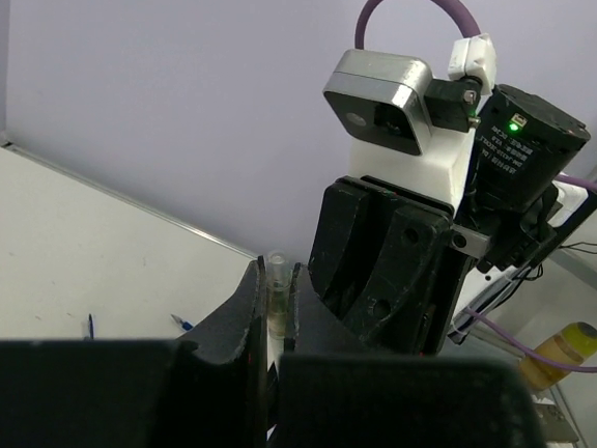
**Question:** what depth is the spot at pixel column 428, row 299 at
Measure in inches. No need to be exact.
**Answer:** about 7 in

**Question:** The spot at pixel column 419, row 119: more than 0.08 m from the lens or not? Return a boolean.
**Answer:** true

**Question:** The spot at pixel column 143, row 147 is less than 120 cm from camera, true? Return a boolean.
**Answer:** true

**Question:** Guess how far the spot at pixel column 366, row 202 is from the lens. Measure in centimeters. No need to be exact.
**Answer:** about 19 cm

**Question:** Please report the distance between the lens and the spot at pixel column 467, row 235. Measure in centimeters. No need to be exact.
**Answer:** about 17 cm

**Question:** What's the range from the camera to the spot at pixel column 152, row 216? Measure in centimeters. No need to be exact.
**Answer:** about 77 cm

